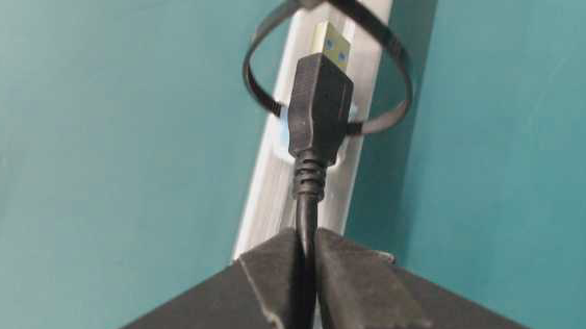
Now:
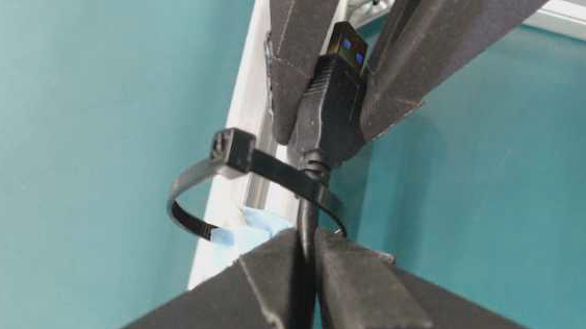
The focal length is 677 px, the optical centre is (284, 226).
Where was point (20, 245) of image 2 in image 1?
[86, 129]
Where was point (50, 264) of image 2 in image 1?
[115, 148]
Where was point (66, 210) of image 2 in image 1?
[128, 98]
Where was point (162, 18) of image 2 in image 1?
out of view
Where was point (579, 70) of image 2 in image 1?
out of view
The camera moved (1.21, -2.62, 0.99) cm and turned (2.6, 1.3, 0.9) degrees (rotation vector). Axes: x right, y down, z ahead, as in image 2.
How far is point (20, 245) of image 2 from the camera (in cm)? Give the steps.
Same point in image 1: (86, 129)
Lens distortion: small
Without the rotation = (86, 129) rotated by (-2.6, -1.3, -0.9) degrees = (69, 163)
Parallax in y = 163 - 245 = -82 px
Pixels from centre = 163 - 226 = -63 px
Depth = (focal length * move down - pixels from centre * move ahead) / parallax = (677 * (-2.62) - (-63) * 0.99) / (-82) = (-1773.74 - (-62.37)) / (-82) = -1711.37 / (-82) = 20.9 cm
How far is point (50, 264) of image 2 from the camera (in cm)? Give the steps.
Same point in image 1: (115, 148)
Lens distortion: small
Without the rotation = (115, 148) rotated by (-2.6, -1.3, -0.9) degrees = (98, 181)
Parallax in y = 181 - 264 = -83 px
Pixels from centre = 181 - 226 = -45 px
Depth = (focal length * move down - pixels from centre * move ahead) / parallax = (677 * (-2.62) - (-45) * 0.99) / (-83) = (-1773.74 - (-44.55)) / (-83) = -1729.19 / (-83) = 20.8 cm
